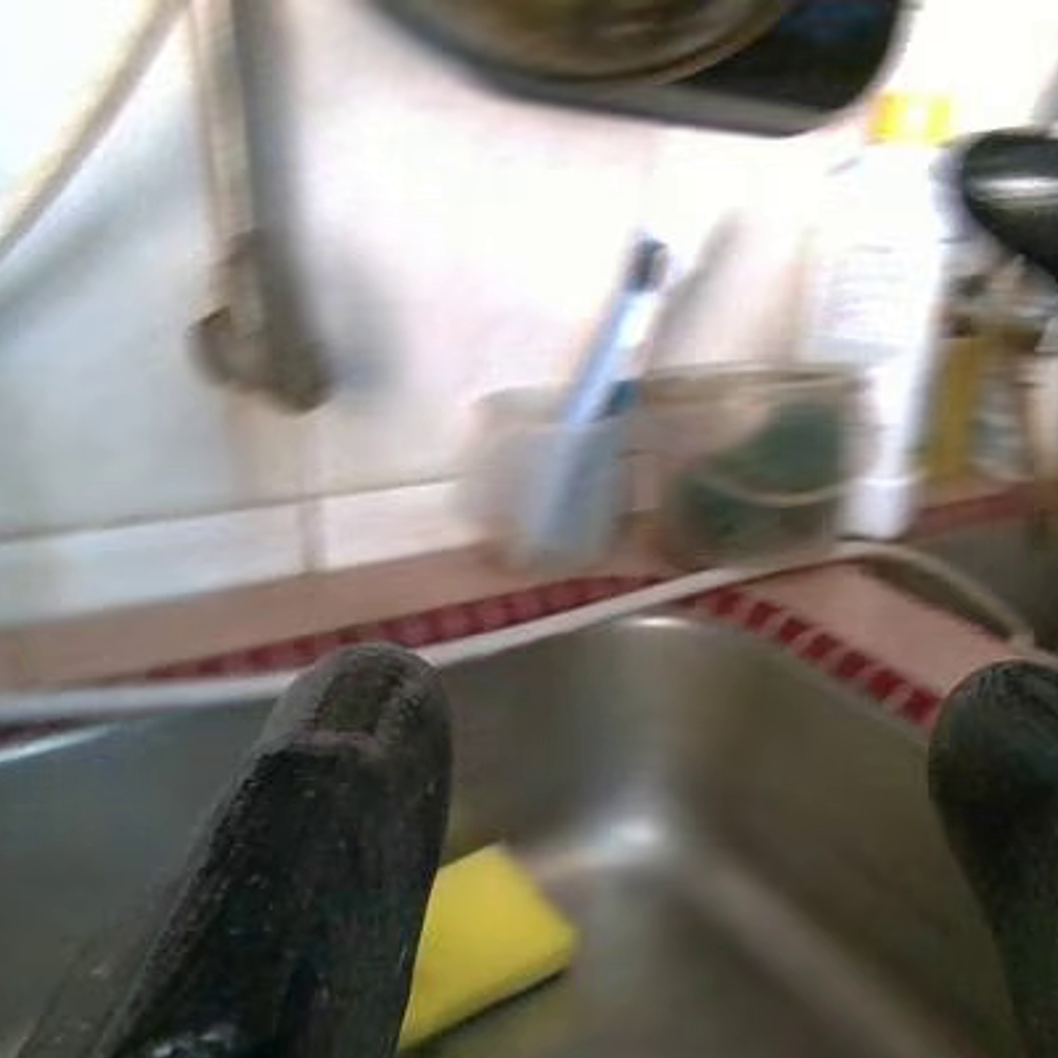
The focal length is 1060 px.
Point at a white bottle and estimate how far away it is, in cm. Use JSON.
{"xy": [884, 223], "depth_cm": 53.5}
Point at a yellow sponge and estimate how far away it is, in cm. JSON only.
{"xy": [495, 937], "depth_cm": 48.1}
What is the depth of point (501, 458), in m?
0.497
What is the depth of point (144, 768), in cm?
40.1
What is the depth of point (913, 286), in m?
0.541
